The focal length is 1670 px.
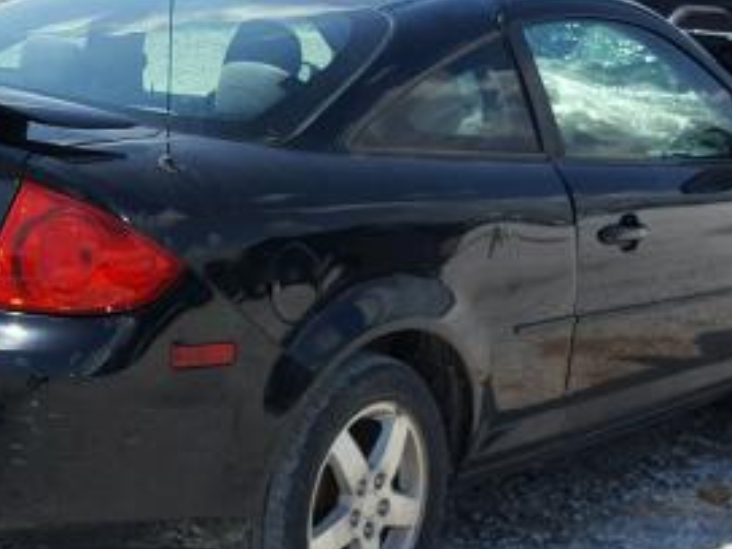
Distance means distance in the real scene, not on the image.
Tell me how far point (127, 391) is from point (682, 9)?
721cm

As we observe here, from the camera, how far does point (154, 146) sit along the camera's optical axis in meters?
3.47

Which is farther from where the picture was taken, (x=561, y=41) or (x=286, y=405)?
(x=561, y=41)

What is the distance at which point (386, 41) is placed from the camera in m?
4.02

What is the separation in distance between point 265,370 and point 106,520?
44 cm

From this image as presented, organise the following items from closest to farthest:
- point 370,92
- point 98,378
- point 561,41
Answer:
point 98,378 < point 370,92 < point 561,41

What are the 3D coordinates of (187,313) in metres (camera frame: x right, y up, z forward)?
(-0.35, -0.08, 3.29)

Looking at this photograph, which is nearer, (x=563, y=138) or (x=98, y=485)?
(x=98, y=485)

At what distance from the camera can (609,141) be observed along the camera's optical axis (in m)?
4.66

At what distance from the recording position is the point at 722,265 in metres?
5.02

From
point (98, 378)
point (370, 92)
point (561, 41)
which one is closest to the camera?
point (98, 378)

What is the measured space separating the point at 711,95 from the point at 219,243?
93.1 inches

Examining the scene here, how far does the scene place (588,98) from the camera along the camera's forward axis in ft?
15.3

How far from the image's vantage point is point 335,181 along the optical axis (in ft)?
12.0

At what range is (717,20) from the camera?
9.93m

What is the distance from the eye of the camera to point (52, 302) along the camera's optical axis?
323cm

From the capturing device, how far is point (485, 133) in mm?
4204

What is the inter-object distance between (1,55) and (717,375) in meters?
2.35

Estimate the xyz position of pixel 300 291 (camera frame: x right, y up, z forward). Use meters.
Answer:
(-0.14, -0.04, 3.51)

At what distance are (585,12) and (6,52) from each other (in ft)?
5.31

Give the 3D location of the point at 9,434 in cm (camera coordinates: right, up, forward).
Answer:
(-69, -31, 319)

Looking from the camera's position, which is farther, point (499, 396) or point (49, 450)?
point (499, 396)

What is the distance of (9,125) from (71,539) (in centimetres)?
84
